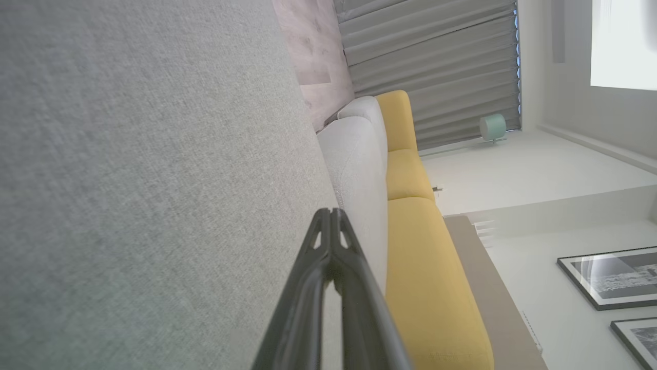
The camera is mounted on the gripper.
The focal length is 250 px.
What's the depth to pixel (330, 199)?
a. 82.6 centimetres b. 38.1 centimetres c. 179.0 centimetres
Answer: b
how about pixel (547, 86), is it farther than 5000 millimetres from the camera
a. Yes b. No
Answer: b
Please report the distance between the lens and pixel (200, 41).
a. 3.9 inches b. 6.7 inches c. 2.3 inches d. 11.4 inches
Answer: b
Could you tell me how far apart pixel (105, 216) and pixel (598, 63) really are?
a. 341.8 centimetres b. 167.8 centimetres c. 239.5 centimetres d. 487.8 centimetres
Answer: a
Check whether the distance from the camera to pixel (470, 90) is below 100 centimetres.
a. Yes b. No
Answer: b
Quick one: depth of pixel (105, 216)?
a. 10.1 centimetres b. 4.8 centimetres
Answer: a
